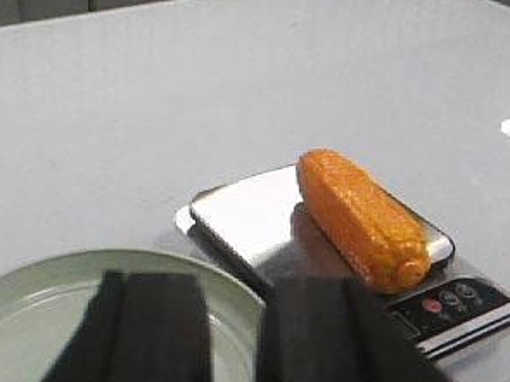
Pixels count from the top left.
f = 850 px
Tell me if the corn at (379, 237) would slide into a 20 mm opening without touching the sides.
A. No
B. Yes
A
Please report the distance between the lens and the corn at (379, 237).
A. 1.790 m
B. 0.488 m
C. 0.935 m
B
